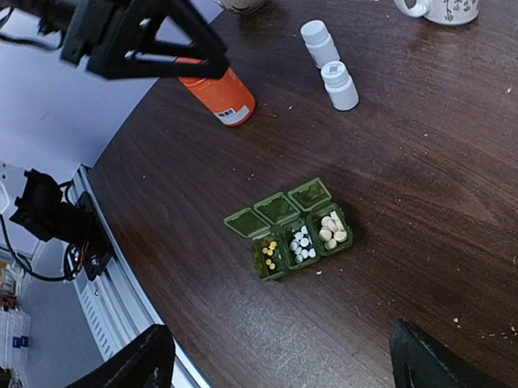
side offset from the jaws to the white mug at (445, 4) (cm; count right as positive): +19.7
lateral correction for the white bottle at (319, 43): right
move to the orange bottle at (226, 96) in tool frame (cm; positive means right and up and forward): [-6.2, +5.5, +27.5]
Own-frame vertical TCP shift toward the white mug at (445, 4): up
